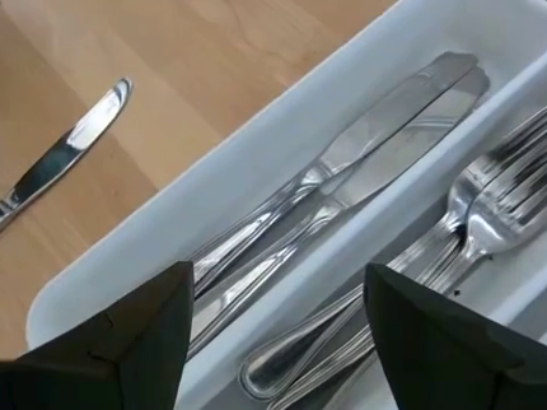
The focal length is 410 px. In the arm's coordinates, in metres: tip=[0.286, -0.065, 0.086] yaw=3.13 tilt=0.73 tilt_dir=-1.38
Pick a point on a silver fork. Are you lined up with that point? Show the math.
Silver fork: at (272, 367)
Where the gripper would land, going straight down: (296, 307)
Gap right in the picture ≈ -0.012 m
Gap up in the picture ≈ -0.024 m
Picture right, in the arm's axes = (cos(yaw), sin(yaw)) = (cos(3.13), sin(3.13)) = (-1.000, 0.012)
Picture up, in the arm's axes = (-sin(yaw), cos(yaw)) = (-0.012, -1.000)
Move = gap right * picture right + gap up * picture up = -0.012 * (-1.000, 0.012) + (-0.024) * (-0.012, -1.000) = (0.012, 0.024) m
Goal = tip + move = (0.286, -0.065) + (0.012, 0.024) = (0.298, -0.041) m
Distance to move = sqrt(0.012^2 + 0.024^2) = 0.027 m
Lined up (within 0.02 m)? 0.027 >= 0.02, so no
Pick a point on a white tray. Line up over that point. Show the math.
White tray: at (471, 13)
Where the gripper would land, going straight down: (296, 307)
Gap right in the picture ≈ 0.092 m
Gap up in the picture ≈ 0.138 m
Picture right, in the arm's axes = (cos(yaw), sin(yaw)) = (cos(3.13), sin(3.13)) = (-1.000, 0.012)
Picture up, in the arm's axes = (-sin(yaw), cos(yaw)) = (-0.012, -1.000)
Move = gap right * picture right + gap up * picture up = 0.092 * (-1.000, 0.012) + 0.138 * (-0.012, -1.000) = (-0.094, -0.137) m
Goal = tip + move = (0.286, -0.065) + (-0.094, -0.137) = (0.192, -0.202) m
Distance to move = sqrt((-0.094)^2 + (-0.137)^2) = 0.166 m
Lined up before moving (within 0.02 m)? 0.166 >= 0.02, so no
